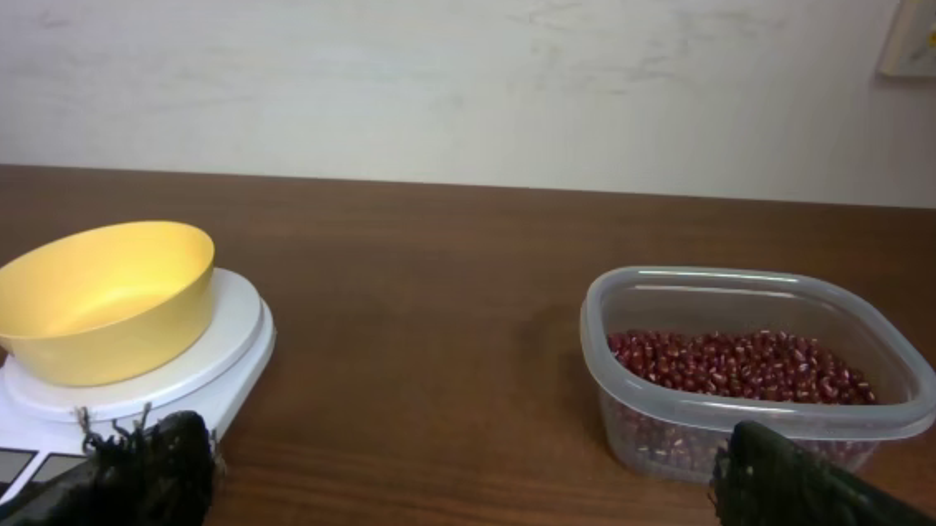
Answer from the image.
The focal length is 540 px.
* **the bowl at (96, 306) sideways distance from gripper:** left 244 millimeters
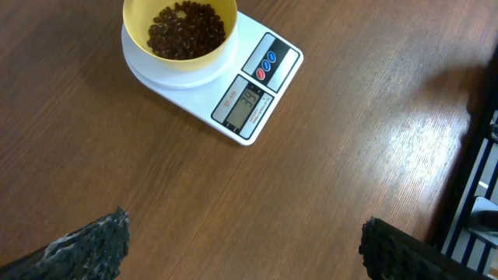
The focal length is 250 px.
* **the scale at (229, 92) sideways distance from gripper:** left 25 millimeters
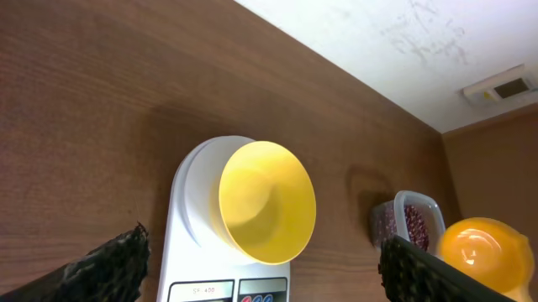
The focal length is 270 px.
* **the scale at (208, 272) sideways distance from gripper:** left 60 millimeters
